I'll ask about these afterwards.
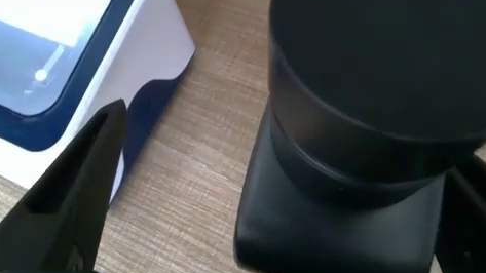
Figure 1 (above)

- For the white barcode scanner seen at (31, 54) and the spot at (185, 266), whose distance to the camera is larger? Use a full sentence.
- Checking the white barcode scanner seen at (31, 54) against the spot at (185, 266), the farther from the camera turns out to be the spot at (185, 266).
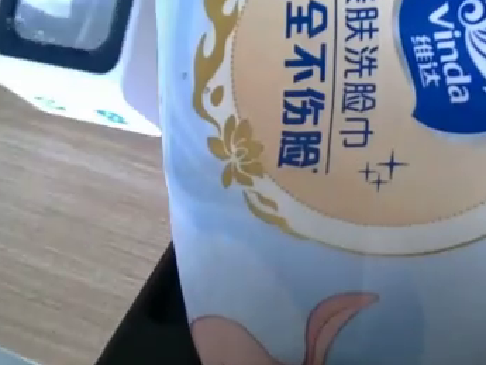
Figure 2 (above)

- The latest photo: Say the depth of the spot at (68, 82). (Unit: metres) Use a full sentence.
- Looking through the camera, the spot at (68, 82) is about 0.267 m away.
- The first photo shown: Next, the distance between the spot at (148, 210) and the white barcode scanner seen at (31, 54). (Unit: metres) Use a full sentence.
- The white barcode scanner seen at (31, 54) lies at a distance from the spot at (148, 210) of about 0.087 m.
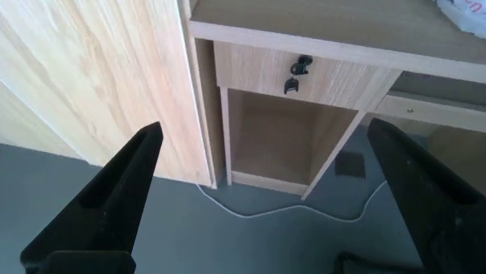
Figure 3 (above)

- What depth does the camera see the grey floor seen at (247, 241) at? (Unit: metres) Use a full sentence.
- As far as I can tell, the grey floor seen at (247, 241) is 0.862 m from the camera.
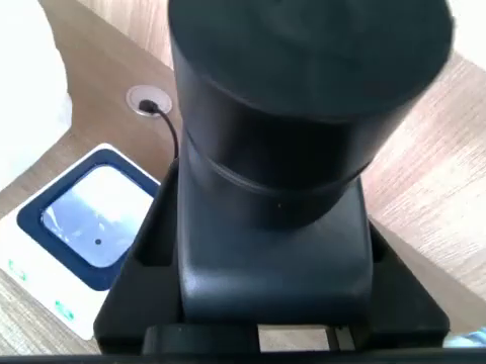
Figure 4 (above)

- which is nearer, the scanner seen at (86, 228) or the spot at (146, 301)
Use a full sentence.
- Out of the scanner seen at (86, 228) and the spot at (146, 301), closest to the camera is the spot at (146, 301).
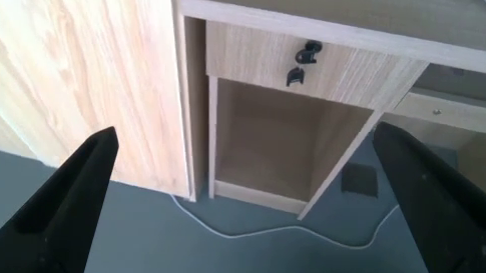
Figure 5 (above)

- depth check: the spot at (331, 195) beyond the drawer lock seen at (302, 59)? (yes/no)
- yes
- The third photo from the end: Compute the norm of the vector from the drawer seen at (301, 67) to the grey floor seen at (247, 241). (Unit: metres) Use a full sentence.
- A string stretched from the drawer seen at (301, 67) to the grey floor seen at (247, 241) would measure 0.644 m.
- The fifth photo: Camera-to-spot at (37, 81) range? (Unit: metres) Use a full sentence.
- The spot at (37, 81) has a depth from the camera of 0.572 m.
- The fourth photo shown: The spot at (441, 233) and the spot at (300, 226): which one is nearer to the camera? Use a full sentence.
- Of the spot at (441, 233) and the spot at (300, 226), the one in front from the camera's view is the spot at (300, 226).
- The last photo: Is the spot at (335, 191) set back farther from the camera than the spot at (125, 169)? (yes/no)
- yes
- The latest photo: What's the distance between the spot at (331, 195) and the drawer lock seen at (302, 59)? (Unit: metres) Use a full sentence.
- The vector from the spot at (331, 195) to the drawer lock seen at (302, 59) has a length of 0.680 m.
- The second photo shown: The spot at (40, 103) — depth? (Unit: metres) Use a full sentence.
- The z-distance from the camera to the spot at (40, 103) is 0.317 m.
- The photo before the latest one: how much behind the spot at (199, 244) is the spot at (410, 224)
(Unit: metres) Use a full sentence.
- The spot at (410, 224) is farther from the camera than the spot at (199, 244) by 0.358 m.
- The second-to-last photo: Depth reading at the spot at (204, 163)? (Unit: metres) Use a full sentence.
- Looking through the camera, the spot at (204, 163) is about 0.058 m away.
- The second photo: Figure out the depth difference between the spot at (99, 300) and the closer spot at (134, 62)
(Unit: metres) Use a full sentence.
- Compared with the spot at (134, 62), the spot at (99, 300) is farther from the lens by 0.040 m.
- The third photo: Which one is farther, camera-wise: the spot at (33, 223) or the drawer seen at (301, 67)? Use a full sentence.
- Between the spot at (33, 223) and the drawer seen at (301, 67), the more distant from the lens is the spot at (33, 223).
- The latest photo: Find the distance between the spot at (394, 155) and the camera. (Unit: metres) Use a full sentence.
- As far as I can tell, the spot at (394, 155) is 0.122 m from the camera.
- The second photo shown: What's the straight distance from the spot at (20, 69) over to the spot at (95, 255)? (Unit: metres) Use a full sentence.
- In the real scene, the spot at (20, 69) and the spot at (95, 255) are separated by 0.116 m, point to point.
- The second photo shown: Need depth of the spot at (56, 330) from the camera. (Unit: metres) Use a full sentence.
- Along the camera's viewing axis, the spot at (56, 330) is 0.304 m out.
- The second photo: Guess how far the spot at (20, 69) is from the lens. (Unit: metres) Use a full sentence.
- The depth of the spot at (20, 69) is 0.278 m.
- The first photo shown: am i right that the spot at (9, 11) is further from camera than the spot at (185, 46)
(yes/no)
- no
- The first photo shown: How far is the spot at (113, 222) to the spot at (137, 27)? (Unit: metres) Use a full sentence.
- The segment joining the spot at (113, 222) and the spot at (137, 27) has a length of 0.094 m.
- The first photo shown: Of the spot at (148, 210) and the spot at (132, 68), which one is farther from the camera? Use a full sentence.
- Of the pair the spot at (132, 68) and the spot at (148, 210), the one farther out is the spot at (148, 210).
